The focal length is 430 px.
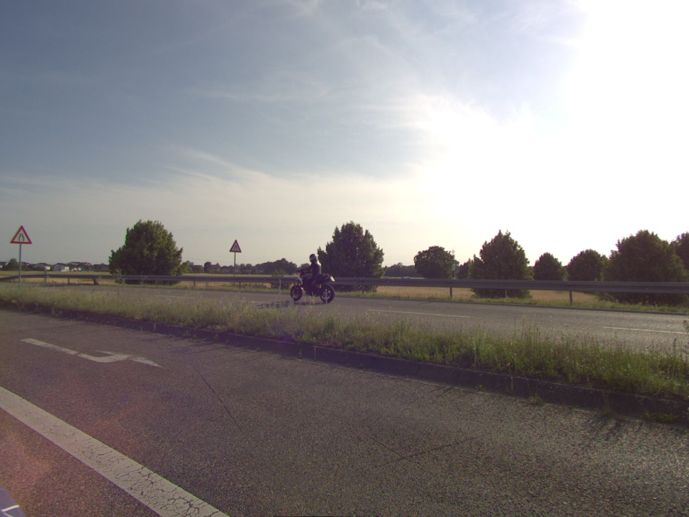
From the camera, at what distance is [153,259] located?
112 ft

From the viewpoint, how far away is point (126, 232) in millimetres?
35671

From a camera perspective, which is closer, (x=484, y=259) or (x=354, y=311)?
(x=354, y=311)

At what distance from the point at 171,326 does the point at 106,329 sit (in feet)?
6.49

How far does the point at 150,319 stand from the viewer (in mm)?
9900

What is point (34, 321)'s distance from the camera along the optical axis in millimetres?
11478

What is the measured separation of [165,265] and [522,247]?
28522 millimetres

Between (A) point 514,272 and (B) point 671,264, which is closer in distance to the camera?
(A) point 514,272

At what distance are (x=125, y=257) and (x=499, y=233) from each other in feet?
97.3

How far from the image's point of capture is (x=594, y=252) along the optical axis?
80.7m

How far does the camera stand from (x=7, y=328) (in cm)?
1011

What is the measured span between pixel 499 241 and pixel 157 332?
93.8 ft

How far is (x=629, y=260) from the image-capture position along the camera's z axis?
37.9m

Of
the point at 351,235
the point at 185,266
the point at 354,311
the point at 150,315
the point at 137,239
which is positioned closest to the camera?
the point at 150,315

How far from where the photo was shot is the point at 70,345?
7992mm

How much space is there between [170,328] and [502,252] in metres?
28.2

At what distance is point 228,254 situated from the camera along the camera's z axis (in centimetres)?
2449

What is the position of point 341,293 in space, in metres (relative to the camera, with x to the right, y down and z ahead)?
(-0.13, 1.19, 14.98)

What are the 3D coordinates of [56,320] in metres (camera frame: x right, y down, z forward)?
(-8.14, 1.71, 11.61)

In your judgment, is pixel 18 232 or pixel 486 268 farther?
pixel 486 268

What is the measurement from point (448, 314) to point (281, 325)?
5.73 m

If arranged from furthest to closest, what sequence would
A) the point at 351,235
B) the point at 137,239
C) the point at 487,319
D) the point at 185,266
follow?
the point at 185,266 → the point at 137,239 → the point at 351,235 → the point at 487,319

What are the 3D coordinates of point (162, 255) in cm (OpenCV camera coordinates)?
(-1529, -27, 3509)
